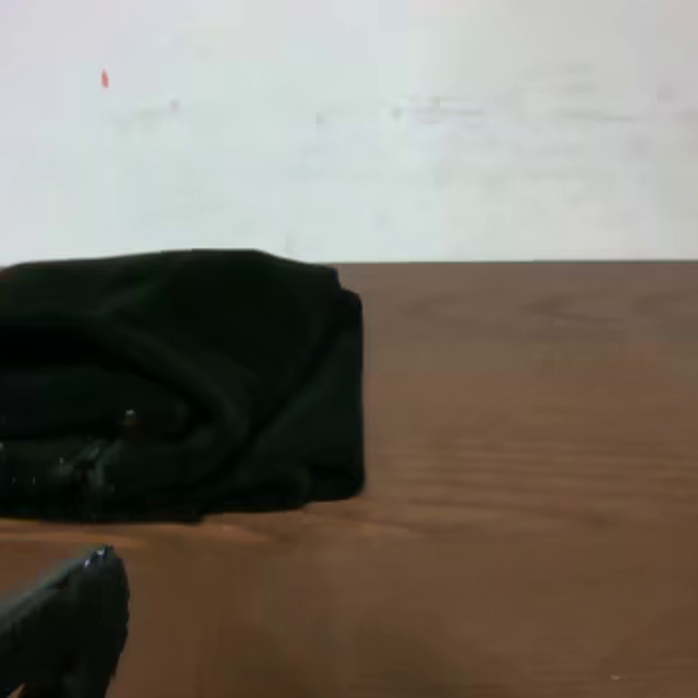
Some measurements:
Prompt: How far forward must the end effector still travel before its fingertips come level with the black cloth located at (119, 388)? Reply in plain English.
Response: Only counting the approach direction, the black cloth is forward of the fingertip plane by 218 mm.

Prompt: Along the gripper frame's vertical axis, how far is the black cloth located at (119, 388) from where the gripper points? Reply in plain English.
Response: The up/down offset of the black cloth located at (119, 388) from the tool axis, in the gripper frame, is 93 mm down.

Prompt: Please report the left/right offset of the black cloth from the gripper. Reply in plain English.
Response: In the left-right direction, the black cloth is displaced from the claw by 156 mm to the left.

